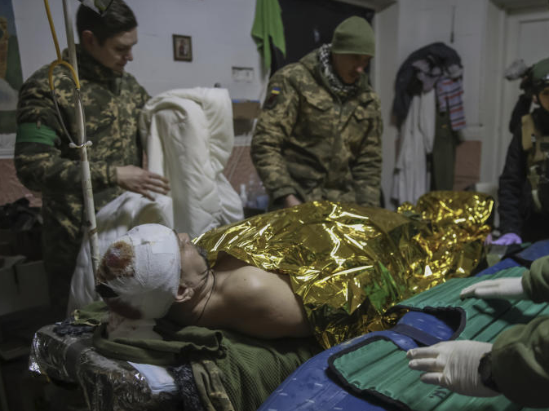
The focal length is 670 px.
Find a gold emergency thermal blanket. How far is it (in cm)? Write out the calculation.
Pixel: (359, 253)
Edges: (212, 262), (481, 243)
Size in pixels = √((481 - 212)² + (262 - 243)²) = 270 px
Actual size ≈ 100.0 cm
Depth = focal length · actual size / size in pixels = 670 · 100.0 / 270 = 248.1 cm
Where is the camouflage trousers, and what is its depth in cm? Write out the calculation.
Pixel: (59, 262)
Edges: (58, 320), (60, 223)
Size in pixels = √((60 - 58)² + (320 - 223)²) = 97 px
Actual size ≈ 41.3 cm
Depth = focal length · actual size / size in pixels = 670 · 41.3 / 97 = 285.3 cm
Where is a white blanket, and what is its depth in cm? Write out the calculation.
Pixel: (188, 170)
Edges: (70, 311), (228, 93)
Size in pixels = √((228 - 70)² + (311 - 93)²) = 269 px
Actual size ≈ 114.1 cm
Depth = focal length · actual size / size in pixels = 670 · 114.1 / 269 = 284.2 cm
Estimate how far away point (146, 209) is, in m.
2.639
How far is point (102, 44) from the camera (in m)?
2.757
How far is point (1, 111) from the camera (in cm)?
318.4
